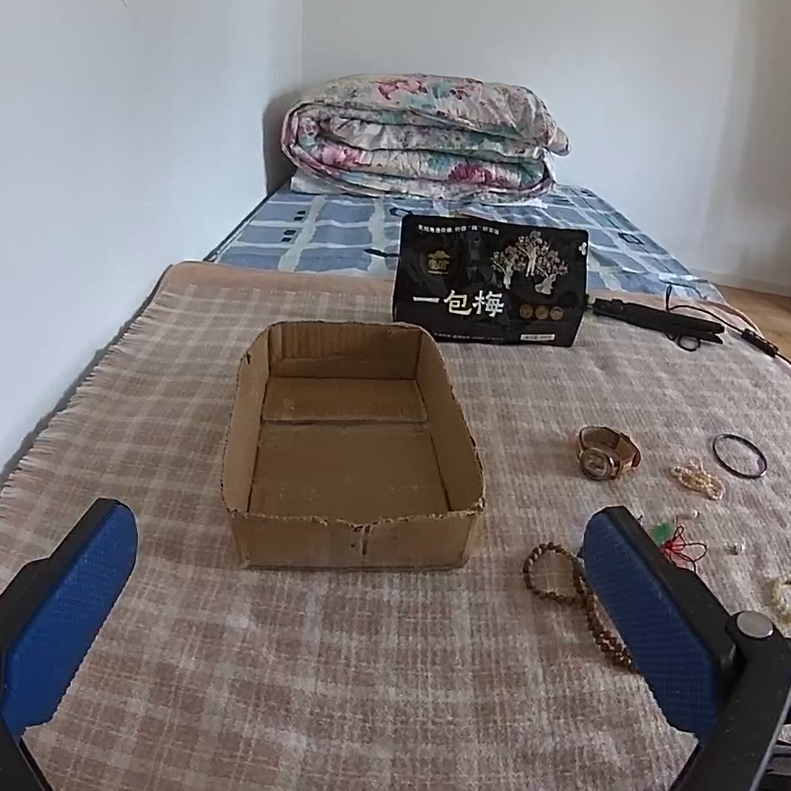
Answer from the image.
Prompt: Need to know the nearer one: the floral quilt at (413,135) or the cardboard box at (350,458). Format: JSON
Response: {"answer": "cardboard box"}

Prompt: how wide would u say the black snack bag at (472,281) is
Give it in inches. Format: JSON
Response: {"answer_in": 5.7}

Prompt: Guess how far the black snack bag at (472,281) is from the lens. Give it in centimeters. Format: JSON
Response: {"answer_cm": 62.5}

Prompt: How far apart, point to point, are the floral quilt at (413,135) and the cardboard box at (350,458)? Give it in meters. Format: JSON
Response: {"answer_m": 1.070}

